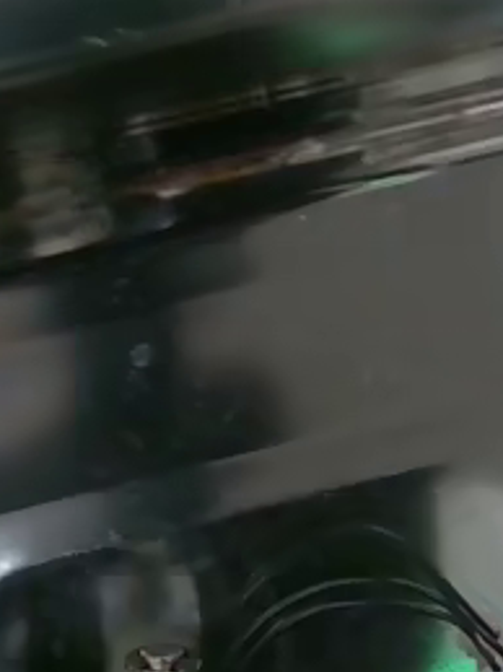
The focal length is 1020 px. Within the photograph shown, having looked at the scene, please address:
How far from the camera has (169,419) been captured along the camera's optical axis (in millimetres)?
103

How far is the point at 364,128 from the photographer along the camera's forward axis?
9.7 centimetres

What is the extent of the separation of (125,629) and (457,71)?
0.065 meters

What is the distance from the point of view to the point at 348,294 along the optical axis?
103 millimetres

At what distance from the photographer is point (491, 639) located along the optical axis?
11.4 cm

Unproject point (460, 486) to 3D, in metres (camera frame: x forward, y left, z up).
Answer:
(0.109, -0.022, -0.016)

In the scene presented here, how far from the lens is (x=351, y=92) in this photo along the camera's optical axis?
9.2cm

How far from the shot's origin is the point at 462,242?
10.3cm

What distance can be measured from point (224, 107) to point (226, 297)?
21mm

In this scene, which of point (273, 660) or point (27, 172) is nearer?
point (27, 172)

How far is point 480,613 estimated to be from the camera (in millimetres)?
113

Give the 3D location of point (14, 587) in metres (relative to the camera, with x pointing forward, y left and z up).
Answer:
(0.105, 0.025, -0.026)

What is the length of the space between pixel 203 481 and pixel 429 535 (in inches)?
0.98

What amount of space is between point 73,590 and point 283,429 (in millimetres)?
28

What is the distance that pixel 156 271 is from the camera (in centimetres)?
10.0

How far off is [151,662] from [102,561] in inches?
0.44

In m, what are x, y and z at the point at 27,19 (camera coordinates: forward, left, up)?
(0.064, 0.014, 0.020)

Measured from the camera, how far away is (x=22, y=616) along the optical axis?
0.106m

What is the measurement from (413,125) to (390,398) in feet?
0.091
